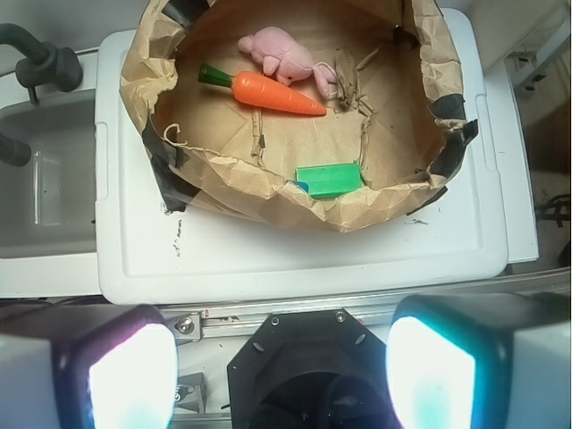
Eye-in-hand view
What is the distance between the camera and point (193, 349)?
287 mm
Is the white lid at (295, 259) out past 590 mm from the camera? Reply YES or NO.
NO
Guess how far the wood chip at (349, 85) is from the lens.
291 mm
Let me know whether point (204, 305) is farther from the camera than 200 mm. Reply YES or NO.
YES
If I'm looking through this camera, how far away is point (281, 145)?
303 mm
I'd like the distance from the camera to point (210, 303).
292 mm
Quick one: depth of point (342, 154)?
301 mm
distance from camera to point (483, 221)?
289 mm
